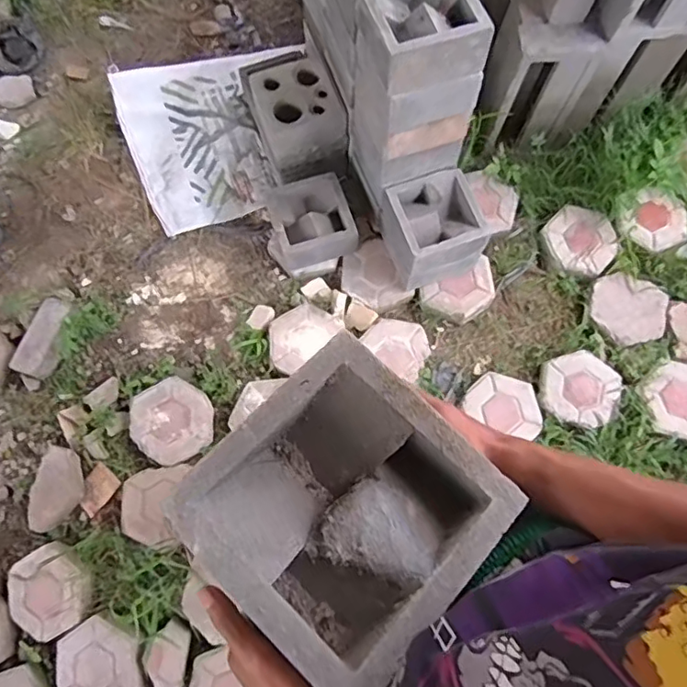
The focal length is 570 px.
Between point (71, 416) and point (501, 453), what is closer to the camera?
point (501, 453)

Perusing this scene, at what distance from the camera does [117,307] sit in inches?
58.89

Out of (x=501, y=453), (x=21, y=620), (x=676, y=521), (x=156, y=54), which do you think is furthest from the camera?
(x=156, y=54)

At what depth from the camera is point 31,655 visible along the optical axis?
1.30 meters

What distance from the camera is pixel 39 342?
56.84 inches

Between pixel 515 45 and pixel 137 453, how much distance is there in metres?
1.33

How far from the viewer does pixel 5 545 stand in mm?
1397

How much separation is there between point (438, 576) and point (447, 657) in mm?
74

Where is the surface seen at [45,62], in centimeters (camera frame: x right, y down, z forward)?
(-88.8, -83.6, 169.8)

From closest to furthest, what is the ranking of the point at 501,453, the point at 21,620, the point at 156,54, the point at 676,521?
the point at 676,521, the point at 501,453, the point at 21,620, the point at 156,54

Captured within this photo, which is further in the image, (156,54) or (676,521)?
(156,54)

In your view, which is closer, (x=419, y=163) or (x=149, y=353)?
(x=419, y=163)

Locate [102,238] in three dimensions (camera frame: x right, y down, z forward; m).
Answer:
(-0.665, -0.290, 1.571)

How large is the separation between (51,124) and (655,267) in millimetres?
1747

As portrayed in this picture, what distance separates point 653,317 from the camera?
4.909ft

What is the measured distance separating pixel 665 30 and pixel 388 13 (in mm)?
709

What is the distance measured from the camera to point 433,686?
0.33 metres

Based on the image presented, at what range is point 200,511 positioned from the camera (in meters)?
0.40

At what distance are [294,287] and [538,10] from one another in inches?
34.83

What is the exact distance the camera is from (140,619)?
1243 millimetres

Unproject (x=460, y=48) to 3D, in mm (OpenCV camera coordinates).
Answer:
(213, -538, 1038)

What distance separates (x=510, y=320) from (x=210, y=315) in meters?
0.80

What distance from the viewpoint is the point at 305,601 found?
433mm
